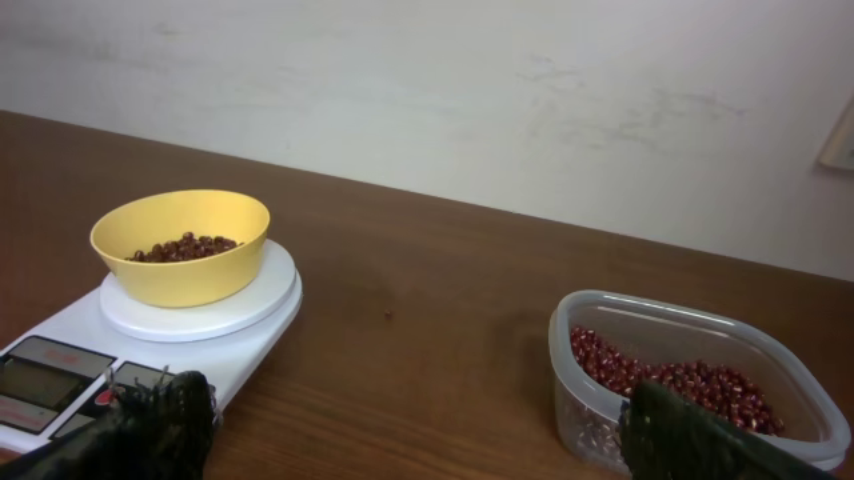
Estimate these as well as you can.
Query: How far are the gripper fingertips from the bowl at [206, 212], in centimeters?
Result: 34.3
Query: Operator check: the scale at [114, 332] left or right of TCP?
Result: left
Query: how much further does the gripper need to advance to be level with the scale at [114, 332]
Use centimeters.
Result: 17.3
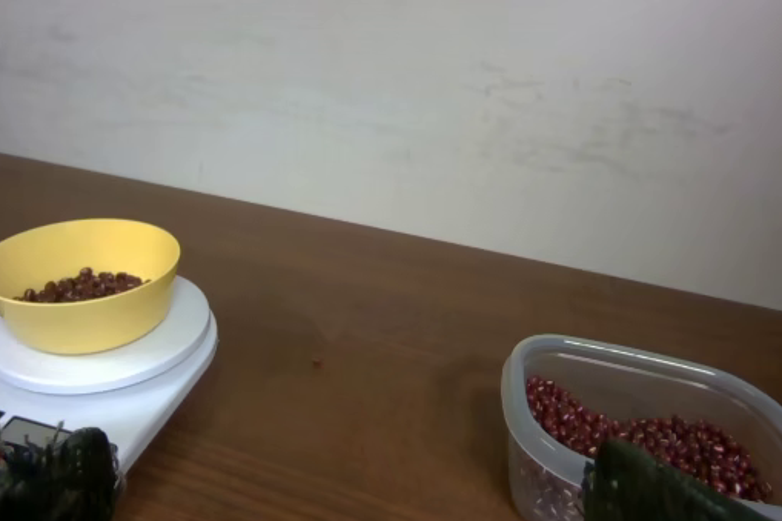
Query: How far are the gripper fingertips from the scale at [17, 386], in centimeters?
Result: 28.5
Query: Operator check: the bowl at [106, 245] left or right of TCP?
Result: left
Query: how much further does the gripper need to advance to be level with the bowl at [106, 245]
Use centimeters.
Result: 27.8
